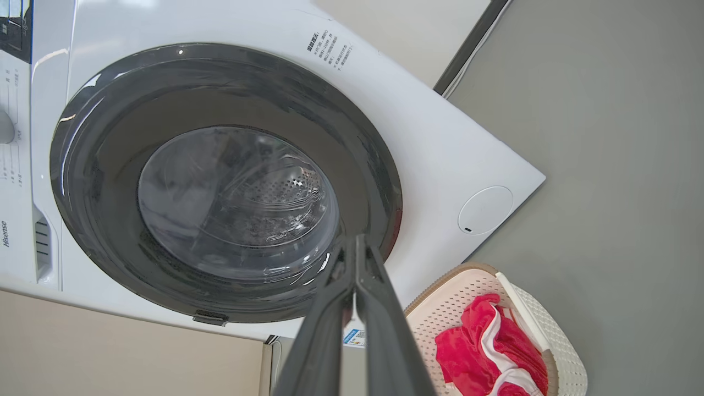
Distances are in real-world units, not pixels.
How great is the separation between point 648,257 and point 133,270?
0.80 m

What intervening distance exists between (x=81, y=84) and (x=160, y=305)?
38.5 centimetres

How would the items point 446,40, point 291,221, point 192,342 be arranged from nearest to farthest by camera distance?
point 291,221, point 446,40, point 192,342

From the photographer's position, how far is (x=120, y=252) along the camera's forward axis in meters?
0.43

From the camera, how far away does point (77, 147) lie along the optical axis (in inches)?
12.75

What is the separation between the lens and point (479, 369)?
0.46 m

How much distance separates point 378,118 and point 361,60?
0.08 metres

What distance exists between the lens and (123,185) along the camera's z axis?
37.7cm

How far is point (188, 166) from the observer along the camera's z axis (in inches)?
16.45

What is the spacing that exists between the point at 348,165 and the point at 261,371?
1612 mm

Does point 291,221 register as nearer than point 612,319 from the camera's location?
No

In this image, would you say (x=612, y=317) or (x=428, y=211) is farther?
(x=428, y=211)

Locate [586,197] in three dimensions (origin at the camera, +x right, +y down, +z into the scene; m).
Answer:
(0.406, -0.035, 0.456)

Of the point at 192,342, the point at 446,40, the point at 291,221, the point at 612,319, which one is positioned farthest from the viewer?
the point at 192,342

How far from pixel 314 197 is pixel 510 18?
853 mm

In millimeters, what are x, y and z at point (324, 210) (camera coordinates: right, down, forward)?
(-54, -14, 501)

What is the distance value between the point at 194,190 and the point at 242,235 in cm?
12.4

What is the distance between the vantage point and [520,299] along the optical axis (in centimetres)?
35.5

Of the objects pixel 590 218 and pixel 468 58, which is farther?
pixel 468 58

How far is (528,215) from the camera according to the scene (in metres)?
0.54

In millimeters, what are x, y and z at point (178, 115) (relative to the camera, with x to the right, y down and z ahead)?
(-220, -129, 332)

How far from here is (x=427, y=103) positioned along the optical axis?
1.372ft

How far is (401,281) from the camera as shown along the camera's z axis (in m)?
0.63
